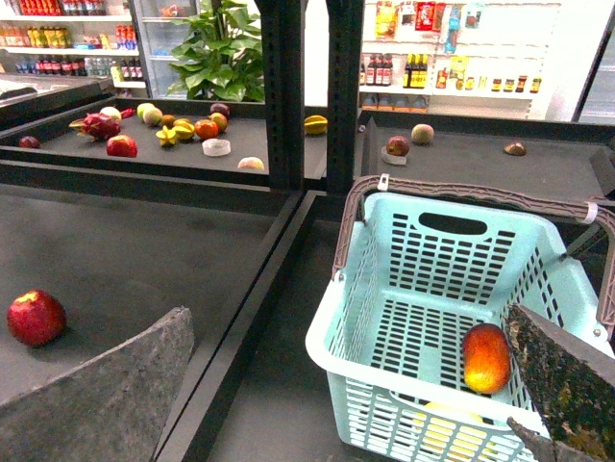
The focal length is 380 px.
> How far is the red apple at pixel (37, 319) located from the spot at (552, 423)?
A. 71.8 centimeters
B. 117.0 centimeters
A.
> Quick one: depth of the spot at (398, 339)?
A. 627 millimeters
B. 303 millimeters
A.
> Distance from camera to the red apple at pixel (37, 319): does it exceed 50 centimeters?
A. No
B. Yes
B.
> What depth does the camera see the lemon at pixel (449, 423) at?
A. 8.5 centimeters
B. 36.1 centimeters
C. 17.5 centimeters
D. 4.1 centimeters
B.
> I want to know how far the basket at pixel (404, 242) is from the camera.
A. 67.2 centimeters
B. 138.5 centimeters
A.
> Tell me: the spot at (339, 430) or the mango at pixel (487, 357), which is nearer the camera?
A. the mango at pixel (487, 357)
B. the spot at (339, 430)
B.
